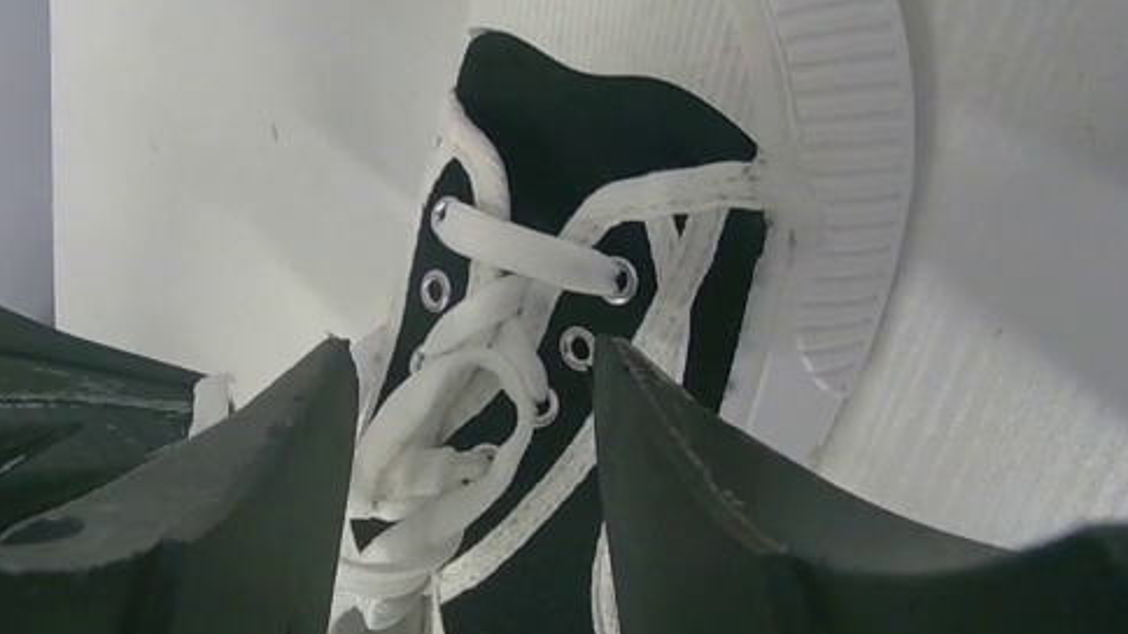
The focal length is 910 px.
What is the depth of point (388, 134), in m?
0.290
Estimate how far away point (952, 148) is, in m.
0.158
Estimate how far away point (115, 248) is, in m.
0.522
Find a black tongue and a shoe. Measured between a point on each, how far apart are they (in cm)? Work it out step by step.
Black tongue: pixel (569, 134), depth ≈ 17.2 cm
Shoe: pixel (670, 171), depth ≈ 15.6 cm
Offset in the image plane ≈ 1.8 cm
Depth offset = 17.2 - 15.6 = 1.6 cm
Total distance = √(offset in the image plane² + depth offset²) = √(1.8² + 1.6²) = 2.4 cm
